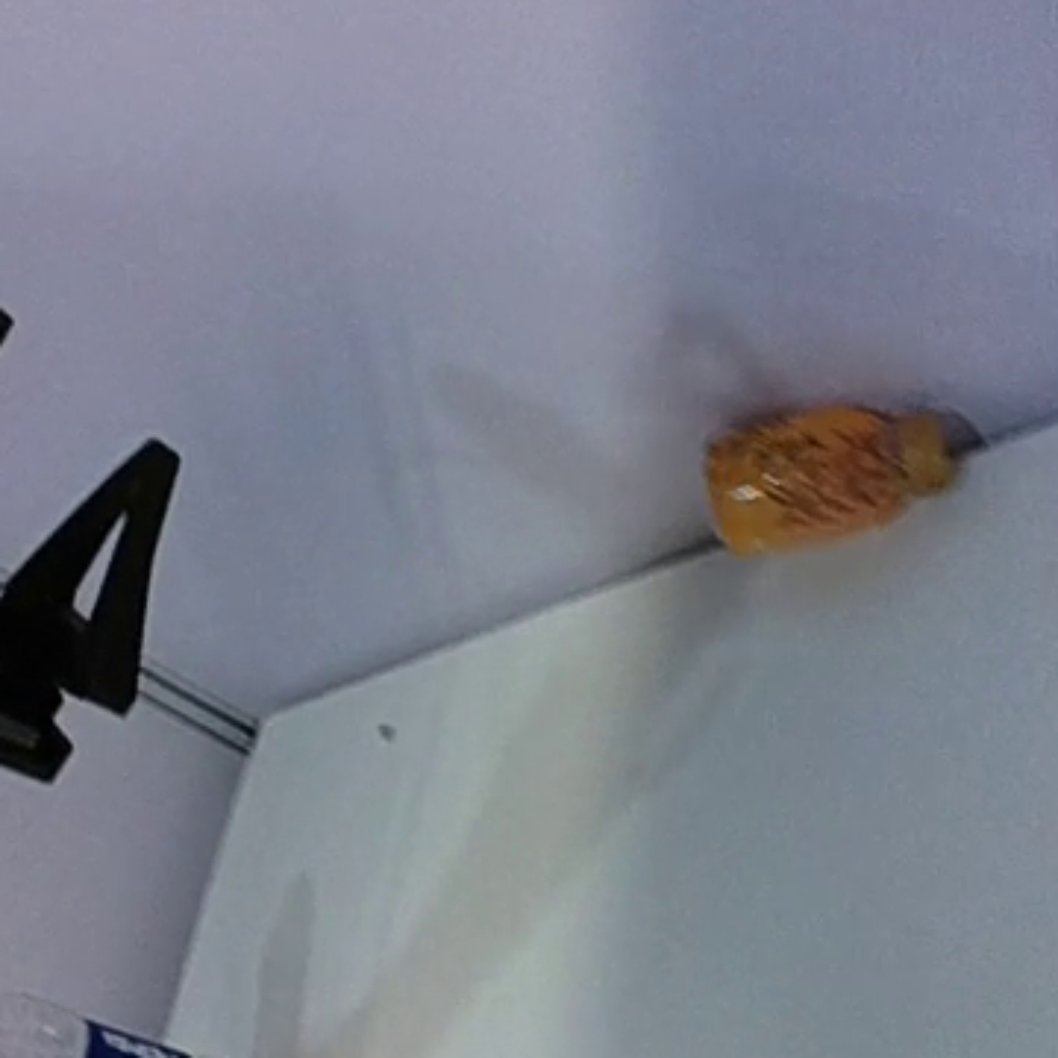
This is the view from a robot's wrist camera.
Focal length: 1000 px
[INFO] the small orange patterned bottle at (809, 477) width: 0.062 metres
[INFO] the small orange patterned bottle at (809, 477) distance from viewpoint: 0.456 metres
